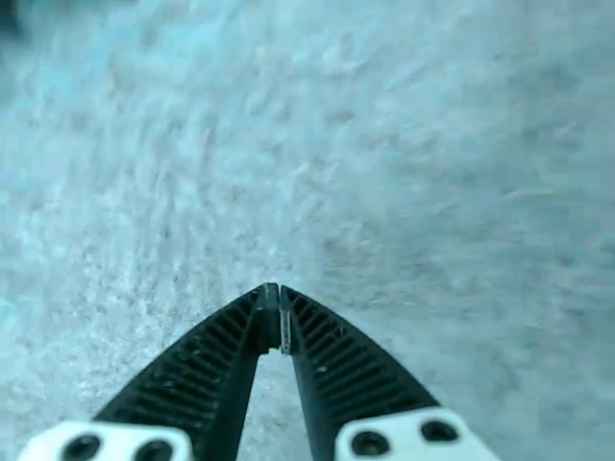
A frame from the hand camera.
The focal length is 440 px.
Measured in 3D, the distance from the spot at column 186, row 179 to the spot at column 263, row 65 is 45 mm.
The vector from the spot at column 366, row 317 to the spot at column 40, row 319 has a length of 111 mm.
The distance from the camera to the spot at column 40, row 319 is 151 mm.
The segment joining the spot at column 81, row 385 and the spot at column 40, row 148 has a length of 82 mm.
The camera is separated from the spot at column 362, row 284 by 144 mm.
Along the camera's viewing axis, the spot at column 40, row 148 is 147 mm out.
